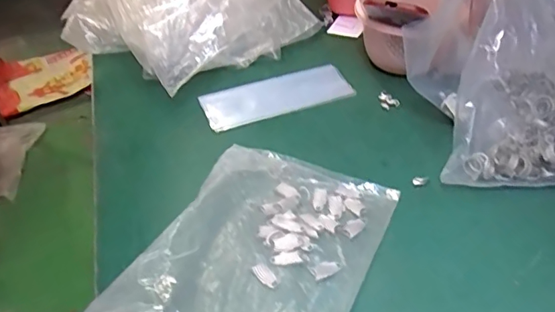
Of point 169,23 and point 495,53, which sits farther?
point 169,23

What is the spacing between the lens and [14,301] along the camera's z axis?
129.2cm

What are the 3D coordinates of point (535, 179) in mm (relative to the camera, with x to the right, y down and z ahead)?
(276, 26, 521)

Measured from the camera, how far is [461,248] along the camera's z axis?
1.519 feet

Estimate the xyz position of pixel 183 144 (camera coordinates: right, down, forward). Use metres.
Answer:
(-0.120, -0.015, 0.623)

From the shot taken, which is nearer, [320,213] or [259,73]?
[320,213]

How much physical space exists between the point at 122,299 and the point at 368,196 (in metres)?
0.273

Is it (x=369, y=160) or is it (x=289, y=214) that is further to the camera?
(x=369, y=160)

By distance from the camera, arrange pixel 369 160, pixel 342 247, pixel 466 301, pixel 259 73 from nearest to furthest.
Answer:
pixel 466 301, pixel 342 247, pixel 369 160, pixel 259 73

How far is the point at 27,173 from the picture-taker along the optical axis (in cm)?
161.4

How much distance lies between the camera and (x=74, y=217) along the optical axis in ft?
4.542

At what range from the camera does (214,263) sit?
0.461 metres

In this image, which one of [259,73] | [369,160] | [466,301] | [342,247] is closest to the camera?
[466,301]

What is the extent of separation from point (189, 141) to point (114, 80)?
0.562ft

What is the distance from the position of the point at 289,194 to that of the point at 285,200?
0.010 m

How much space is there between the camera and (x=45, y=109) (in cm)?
176.6

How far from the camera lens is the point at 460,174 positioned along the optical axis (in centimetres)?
51.7

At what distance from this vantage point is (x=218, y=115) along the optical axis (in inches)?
24.25

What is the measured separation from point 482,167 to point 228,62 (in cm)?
37.8

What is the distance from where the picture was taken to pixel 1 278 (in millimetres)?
1350

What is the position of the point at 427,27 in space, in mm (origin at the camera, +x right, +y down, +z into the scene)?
(171, -147, 551)

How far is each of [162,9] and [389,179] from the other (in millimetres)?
352

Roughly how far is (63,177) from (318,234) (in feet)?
4.190
